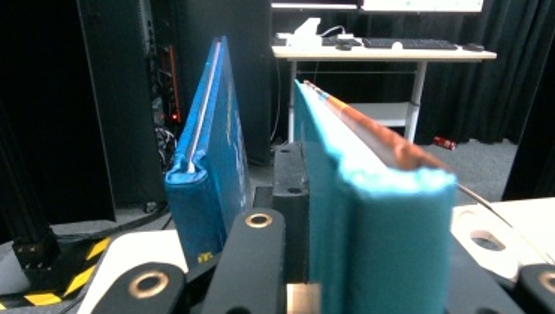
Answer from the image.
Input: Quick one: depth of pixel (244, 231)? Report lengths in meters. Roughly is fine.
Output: 0.07
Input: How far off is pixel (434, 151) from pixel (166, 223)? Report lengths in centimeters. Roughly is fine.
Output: 183
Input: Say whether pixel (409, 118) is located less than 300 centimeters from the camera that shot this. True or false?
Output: true
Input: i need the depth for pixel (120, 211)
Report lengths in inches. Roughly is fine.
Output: 61
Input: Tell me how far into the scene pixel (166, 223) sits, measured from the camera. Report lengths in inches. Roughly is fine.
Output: 59
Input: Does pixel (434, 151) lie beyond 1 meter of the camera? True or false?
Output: true
